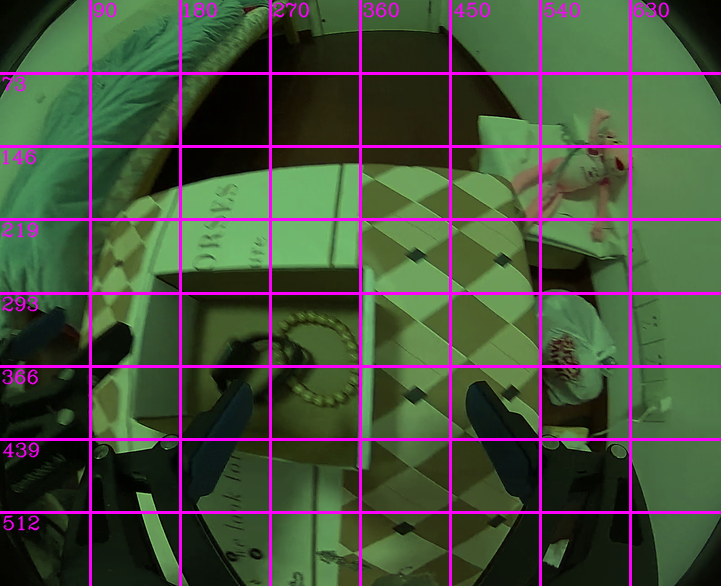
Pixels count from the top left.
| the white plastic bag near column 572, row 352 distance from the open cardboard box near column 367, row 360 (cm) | 52.3 |
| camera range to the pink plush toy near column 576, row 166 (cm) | 44.0 |
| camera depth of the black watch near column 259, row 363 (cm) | 22.3 |
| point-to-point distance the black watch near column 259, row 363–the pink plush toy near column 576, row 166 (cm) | 74.2 |
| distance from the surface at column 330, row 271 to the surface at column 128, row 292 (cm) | 28.3 |
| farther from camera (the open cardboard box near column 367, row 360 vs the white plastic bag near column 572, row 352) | white plastic bag |
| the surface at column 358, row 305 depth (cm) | 22.7 |
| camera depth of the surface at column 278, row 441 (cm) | 18.0 |
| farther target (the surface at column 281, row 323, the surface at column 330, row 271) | surface at column 281, row 323 |
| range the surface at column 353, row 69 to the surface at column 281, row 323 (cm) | 149.4 |
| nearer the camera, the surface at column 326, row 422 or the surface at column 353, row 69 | surface at column 326, row 422 |
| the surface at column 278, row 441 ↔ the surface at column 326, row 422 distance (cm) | 4.3 |
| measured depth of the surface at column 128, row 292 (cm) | 25.8 |
